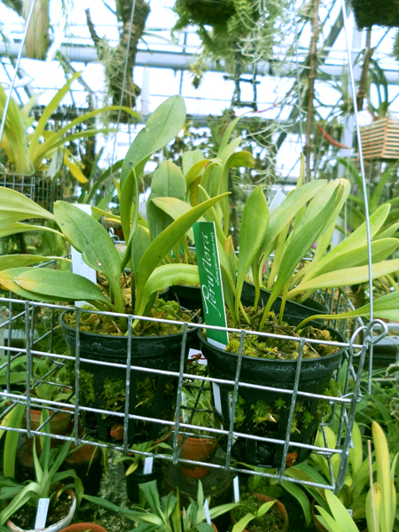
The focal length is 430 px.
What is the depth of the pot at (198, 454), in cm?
96.1
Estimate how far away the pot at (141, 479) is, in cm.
95.9
